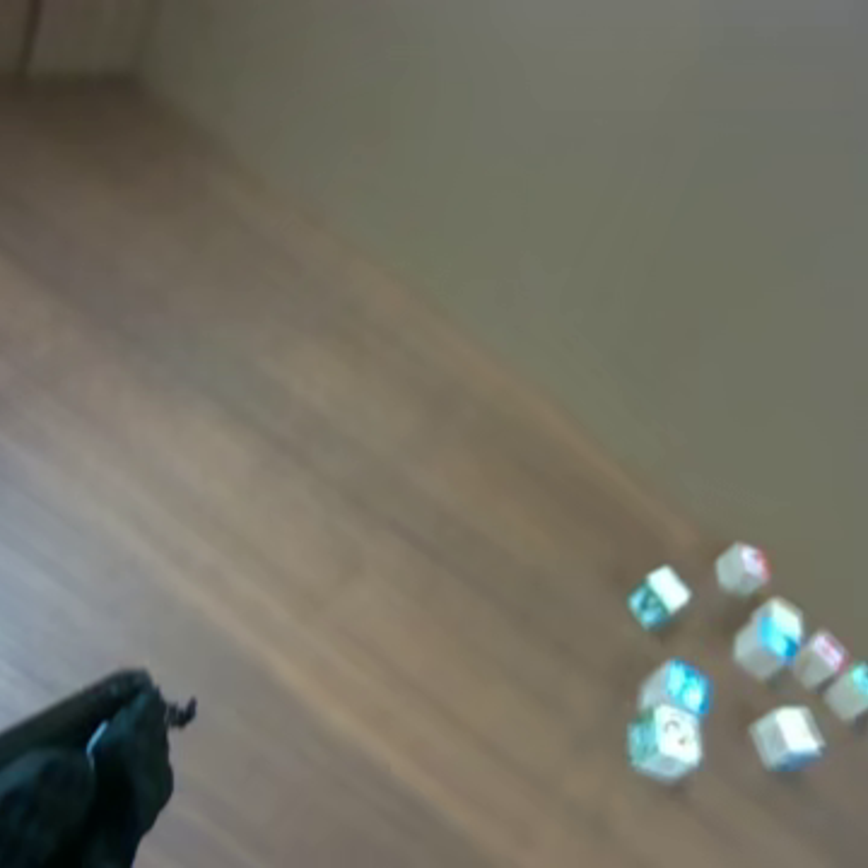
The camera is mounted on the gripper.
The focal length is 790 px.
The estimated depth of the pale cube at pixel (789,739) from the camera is 54.1 cm.
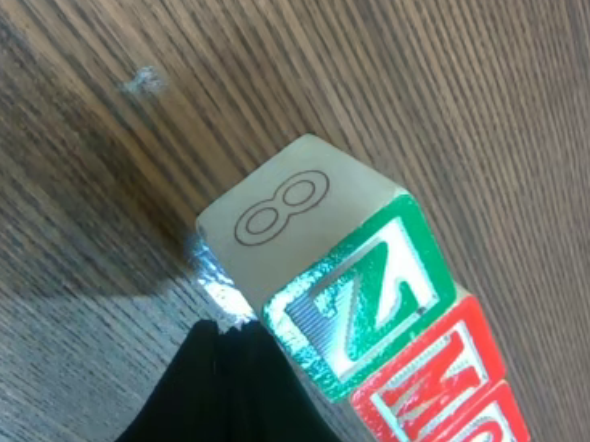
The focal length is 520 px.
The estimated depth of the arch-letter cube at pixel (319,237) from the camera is 8.1 cm.
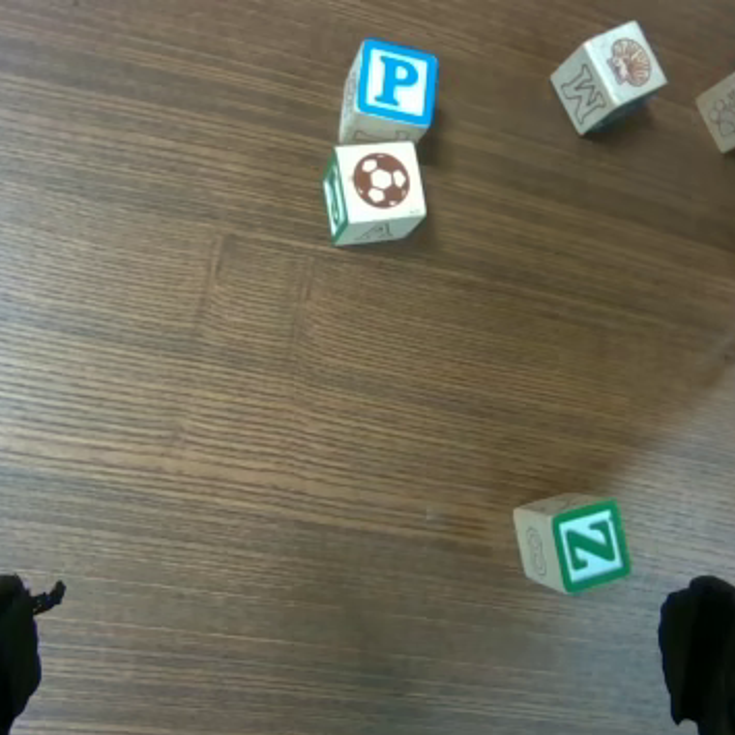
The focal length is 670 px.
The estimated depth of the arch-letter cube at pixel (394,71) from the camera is 25.2 cm.
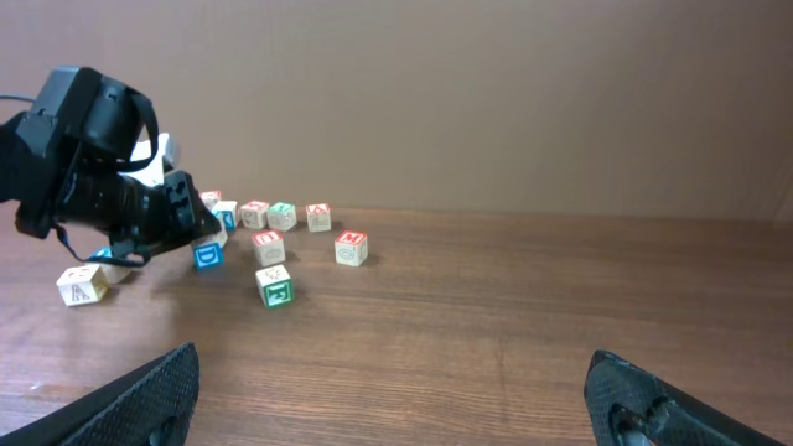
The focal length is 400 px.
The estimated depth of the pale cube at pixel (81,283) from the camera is 40.7 cm.
